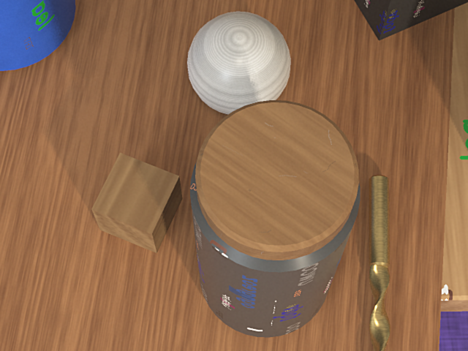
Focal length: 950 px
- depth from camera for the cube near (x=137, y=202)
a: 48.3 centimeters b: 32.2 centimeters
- a
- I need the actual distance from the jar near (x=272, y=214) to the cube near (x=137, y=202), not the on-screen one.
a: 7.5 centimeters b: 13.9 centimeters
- b
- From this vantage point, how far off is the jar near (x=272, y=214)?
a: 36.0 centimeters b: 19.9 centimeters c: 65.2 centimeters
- a
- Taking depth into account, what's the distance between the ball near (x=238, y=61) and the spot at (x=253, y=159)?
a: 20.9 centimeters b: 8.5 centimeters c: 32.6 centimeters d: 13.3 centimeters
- d
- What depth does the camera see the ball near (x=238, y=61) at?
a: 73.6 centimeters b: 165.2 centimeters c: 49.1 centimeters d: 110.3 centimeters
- c
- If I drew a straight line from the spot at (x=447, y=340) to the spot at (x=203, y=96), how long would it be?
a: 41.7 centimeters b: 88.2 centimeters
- b
